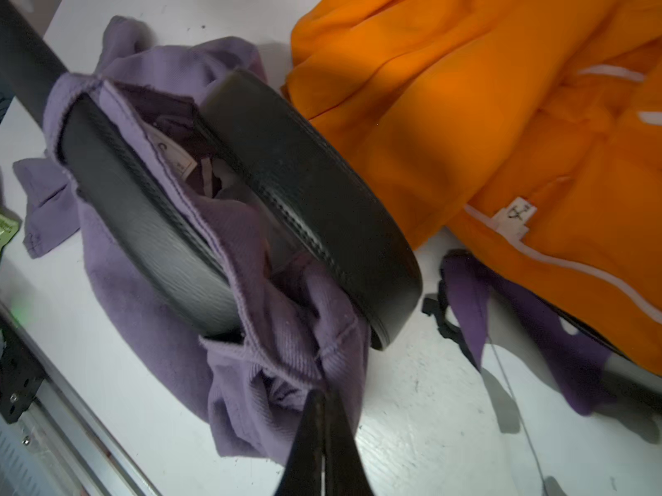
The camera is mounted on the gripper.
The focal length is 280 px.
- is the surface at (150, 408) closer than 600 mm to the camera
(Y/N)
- Y
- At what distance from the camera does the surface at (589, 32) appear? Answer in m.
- 0.162 m
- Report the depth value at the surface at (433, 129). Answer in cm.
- 19.9 cm
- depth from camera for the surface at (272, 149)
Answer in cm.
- 10.1 cm
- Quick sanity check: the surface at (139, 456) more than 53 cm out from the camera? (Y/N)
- N
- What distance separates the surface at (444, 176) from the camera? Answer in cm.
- 19.5 cm
